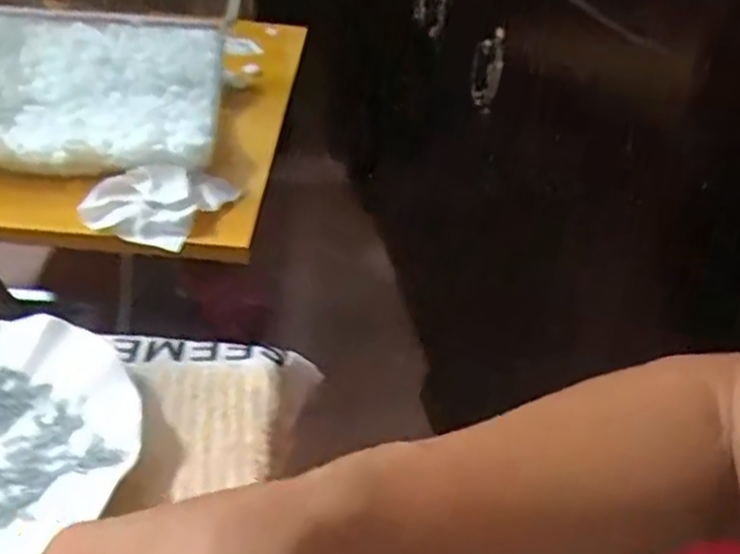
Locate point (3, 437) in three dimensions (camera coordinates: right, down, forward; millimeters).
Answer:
(-186, 82, 368)

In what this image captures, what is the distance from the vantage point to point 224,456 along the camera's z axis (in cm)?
38.0

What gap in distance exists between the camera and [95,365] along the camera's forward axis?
1.301 feet

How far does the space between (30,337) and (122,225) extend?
0.524 ft

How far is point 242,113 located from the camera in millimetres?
782

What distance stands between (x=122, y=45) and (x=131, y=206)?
26.3 centimetres

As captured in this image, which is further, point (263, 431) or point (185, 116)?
point (185, 116)

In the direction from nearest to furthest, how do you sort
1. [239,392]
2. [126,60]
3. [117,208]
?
1. [239,392]
2. [117,208]
3. [126,60]

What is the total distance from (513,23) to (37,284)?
1.038 m

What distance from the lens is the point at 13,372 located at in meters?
0.397

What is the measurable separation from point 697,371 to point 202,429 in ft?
0.815

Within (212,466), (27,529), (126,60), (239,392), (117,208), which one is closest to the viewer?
(27,529)

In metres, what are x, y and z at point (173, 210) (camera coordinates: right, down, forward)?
(-0.155, -0.052, 0.570)

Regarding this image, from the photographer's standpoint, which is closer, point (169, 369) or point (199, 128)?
point (169, 369)

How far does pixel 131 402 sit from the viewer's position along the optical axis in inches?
14.94

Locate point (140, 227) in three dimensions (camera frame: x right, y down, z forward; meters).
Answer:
(-0.175, -0.038, 0.551)

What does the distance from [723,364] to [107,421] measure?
29.5cm

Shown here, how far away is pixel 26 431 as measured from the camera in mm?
371

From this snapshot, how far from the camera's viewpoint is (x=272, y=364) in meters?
0.437

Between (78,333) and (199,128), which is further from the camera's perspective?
(199,128)

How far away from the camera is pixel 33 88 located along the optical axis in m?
0.680

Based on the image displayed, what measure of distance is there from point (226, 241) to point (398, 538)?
364 mm

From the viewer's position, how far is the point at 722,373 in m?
0.310
